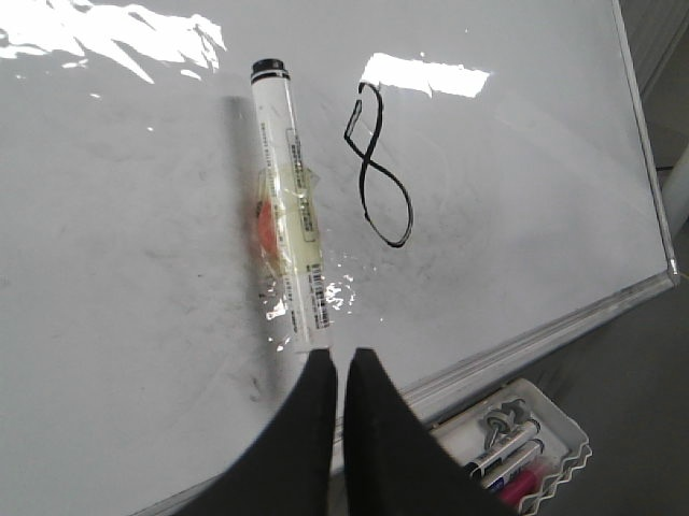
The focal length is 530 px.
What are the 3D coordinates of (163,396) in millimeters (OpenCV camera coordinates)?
(-62, 55, 182)

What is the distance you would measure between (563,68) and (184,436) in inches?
17.55

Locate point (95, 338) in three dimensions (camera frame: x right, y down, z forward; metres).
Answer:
(-0.079, 0.032, 0.170)

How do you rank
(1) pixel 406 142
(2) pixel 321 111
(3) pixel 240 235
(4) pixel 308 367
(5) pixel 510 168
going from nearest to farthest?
1. (4) pixel 308 367
2. (3) pixel 240 235
3. (2) pixel 321 111
4. (1) pixel 406 142
5. (5) pixel 510 168

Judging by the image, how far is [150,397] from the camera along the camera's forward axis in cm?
18.0

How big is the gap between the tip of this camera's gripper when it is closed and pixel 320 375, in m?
0.021

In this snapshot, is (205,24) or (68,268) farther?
(205,24)

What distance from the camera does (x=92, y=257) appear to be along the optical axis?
0.172m

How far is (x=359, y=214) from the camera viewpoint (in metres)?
0.266

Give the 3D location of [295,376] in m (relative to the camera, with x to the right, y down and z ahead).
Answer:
(-0.021, 0.059, 0.222)

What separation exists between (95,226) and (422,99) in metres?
0.210

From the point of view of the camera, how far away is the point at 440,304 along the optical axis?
0.302 metres

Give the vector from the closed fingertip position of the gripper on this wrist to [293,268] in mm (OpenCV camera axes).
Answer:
(-19, -21, 77)

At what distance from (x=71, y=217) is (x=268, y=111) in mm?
77

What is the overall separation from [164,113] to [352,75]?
0.373 feet

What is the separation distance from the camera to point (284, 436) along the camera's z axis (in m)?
0.078

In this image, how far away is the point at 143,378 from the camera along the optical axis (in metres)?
0.179

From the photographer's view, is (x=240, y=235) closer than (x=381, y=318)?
Yes

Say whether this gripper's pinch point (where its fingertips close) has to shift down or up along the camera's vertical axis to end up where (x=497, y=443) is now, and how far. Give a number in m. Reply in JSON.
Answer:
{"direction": "down", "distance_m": 0.163}

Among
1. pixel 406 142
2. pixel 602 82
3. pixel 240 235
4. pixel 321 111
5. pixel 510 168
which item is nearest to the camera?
pixel 240 235

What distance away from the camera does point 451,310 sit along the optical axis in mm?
309

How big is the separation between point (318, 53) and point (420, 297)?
138 millimetres

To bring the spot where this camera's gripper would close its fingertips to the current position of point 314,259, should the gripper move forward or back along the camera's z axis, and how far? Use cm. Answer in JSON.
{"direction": "forward", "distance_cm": 8.3}

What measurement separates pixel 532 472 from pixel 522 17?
0.398m

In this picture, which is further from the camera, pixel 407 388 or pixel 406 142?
pixel 406 142

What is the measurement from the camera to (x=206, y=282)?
0.200 m

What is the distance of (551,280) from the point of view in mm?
408
